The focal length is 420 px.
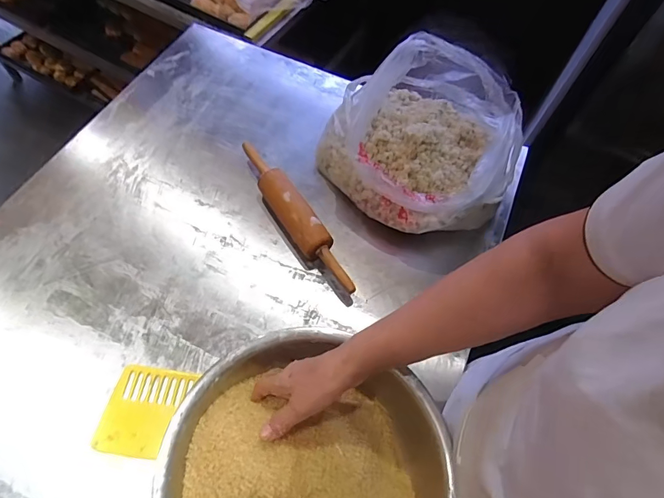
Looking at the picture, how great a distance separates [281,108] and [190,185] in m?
0.26

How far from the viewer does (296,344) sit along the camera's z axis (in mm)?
547

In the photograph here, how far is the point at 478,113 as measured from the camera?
74.7 cm

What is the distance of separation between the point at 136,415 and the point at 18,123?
201.0cm

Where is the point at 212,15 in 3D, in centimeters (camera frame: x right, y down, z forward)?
(-30.0, -58.6, 104.4)

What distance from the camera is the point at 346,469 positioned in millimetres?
497

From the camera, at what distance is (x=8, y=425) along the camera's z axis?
55.9cm

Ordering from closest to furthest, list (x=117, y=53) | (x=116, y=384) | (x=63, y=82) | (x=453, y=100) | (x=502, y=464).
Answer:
(x=502, y=464), (x=116, y=384), (x=453, y=100), (x=117, y=53), (x=63, y=82)

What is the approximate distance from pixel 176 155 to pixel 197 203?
0.12 m

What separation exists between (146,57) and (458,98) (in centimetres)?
117.9

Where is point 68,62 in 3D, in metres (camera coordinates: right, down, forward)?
(-1.149, -0.812, 1.816)

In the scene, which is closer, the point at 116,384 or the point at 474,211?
the point at 116,384

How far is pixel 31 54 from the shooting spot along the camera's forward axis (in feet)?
5.92

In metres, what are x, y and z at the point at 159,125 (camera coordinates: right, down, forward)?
(-0.346, -0.248, 0.836)

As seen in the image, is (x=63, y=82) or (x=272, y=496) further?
(x=63, y=82)

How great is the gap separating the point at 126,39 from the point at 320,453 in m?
1.65

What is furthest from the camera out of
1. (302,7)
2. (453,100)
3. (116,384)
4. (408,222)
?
(302,7)

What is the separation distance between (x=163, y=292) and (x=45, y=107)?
5.682ft

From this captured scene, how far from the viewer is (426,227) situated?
2.299 ft

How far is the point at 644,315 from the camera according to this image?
24.1 cm

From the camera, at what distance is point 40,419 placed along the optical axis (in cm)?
56.5

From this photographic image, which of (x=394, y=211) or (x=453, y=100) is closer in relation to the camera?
(x=394, y=211)

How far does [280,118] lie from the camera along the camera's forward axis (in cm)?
86.6
